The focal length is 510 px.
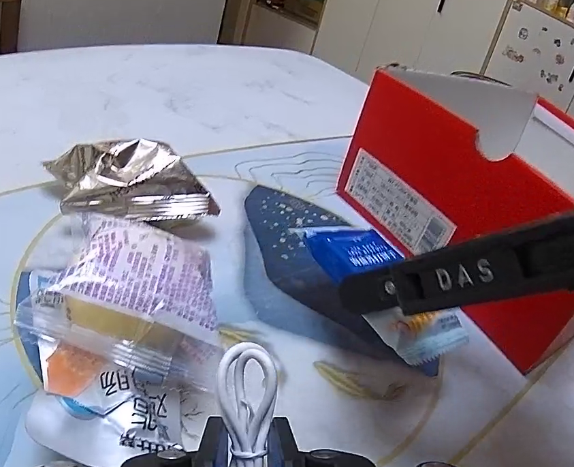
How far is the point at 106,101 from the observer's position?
1.485ft

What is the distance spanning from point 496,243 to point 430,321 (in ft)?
0.325

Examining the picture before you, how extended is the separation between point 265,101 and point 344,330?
333 mm

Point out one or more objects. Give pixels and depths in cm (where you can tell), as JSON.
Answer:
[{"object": "purple packet", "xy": [143, 277], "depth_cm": 18.6}, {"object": "coiled white cable", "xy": [248, 420]}]

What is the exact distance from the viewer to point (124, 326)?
17.8 cm

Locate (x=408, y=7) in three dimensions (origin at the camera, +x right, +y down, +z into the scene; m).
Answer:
(0.591, -1.096, 2.232)

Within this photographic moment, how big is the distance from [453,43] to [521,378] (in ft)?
7.033

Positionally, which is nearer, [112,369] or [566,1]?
[112,369]

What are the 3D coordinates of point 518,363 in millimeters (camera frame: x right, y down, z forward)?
(150, 78, 295)

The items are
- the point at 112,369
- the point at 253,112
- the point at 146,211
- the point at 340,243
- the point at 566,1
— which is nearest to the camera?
the point at 112,369

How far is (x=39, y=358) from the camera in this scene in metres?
0.210

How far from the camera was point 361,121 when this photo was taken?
0.373 meters

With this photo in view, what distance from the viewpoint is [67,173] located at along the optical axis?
294 mm

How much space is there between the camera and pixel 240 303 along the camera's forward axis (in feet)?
0.907

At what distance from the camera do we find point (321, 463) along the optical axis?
10.1 centimetres

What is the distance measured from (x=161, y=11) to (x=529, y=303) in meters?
1.262

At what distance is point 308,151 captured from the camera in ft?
1.522

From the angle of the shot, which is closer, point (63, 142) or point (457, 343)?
point (457, 343)
